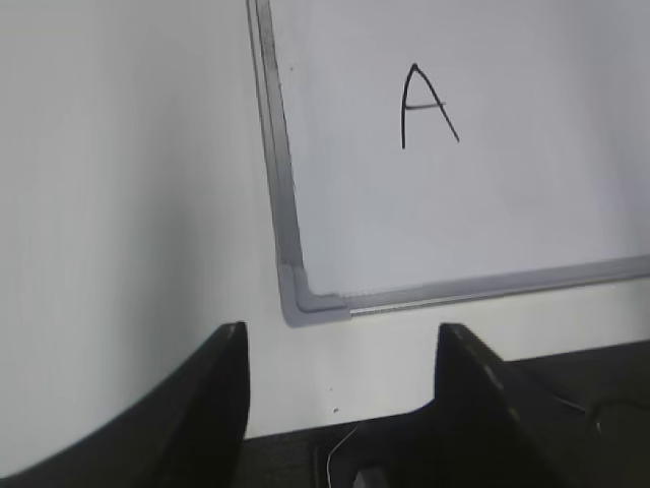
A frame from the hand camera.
what's the real distance point (634,82) to point (532,69)
Reply in plain English. Answer: The distance separating point (634,82) and point (532,69) is roughly 0.088 meters.
what's the real distance point (582,318) to point (167,468)
Reply in plain English. Answer: The distance separating point (582,318) and point (167,468) is roughly 0.384 meters.
what's the real distance point (196,46) to point (212,168)
Reply in plain English. Answer: The distance separating point (196,46) and point (212,168) is roughly 0.106 meters.
Point (196,46) — depth? Reply in plain English. Answer: The distance from the camera to point (196,46) is 0.411 meters.
Give me the range from the camera to point (532,69). Reply in plain English. Answer: The scene depth at point (532,69) is 0.424 meters.
Work out how far point (432,262) is from the camera's viewpoint. Reply in plain English. Answer: Point (432,262) sits 0.383 meters from the camera.
From the camera, how far is point (167,468)? Reply in plain English. Answer: The camera is separated from point (167,468) by 0.068 meters.
